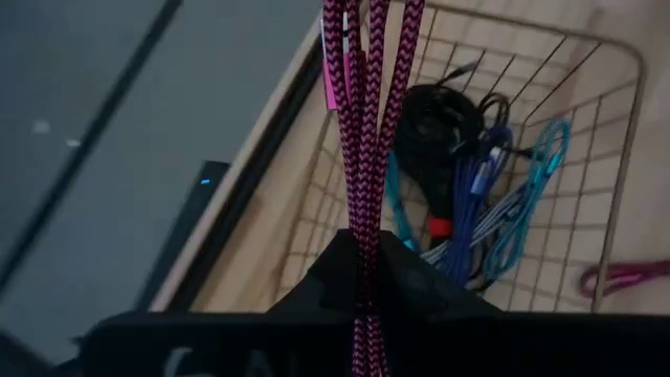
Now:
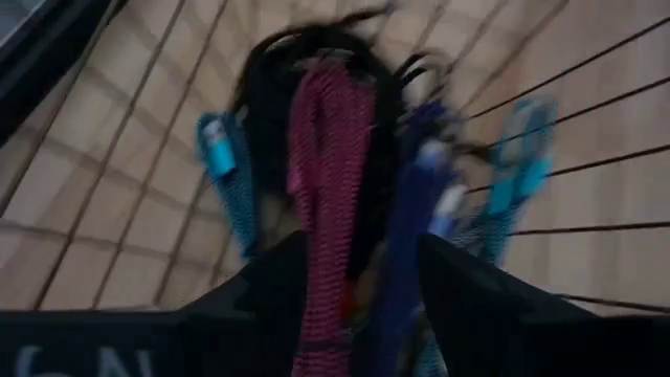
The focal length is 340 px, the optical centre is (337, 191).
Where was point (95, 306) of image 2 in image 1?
[325, 228]
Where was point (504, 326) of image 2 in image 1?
on the gripper
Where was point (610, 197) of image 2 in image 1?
[640, 172]
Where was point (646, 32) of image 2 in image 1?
out of view
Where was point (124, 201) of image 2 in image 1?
[333, 177]
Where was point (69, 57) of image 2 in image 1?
[300, 103]
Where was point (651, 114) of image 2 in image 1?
out of view
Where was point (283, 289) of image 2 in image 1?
on the gripper
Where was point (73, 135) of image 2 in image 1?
[306, 144]
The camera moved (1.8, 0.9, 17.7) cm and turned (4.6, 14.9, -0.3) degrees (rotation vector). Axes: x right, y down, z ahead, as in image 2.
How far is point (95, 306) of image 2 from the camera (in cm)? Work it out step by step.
Same point in image 1: (325, 228)
Lens distortion: small
Without the rotation = (325, 228) rotated by (-4.6, -14.9, 0.3) degrees = (232, 258)
Shift in x = 232 - 95 = 137 px
Pixels from centre = 232 - 337 = -105 px
Depth = (focal length · move right - pixels from centre · move ahead) / shift = (340 · 1.8 - (-105) · 17.7) / 137 = (612 - (-1858.5)) / 137 = 2470.5 / 137 = 18.0 cm
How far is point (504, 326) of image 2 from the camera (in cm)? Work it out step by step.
Same point in image 1: it moves with the camera, so can't triangulate
Estimated depth ≈ 6.2 cm
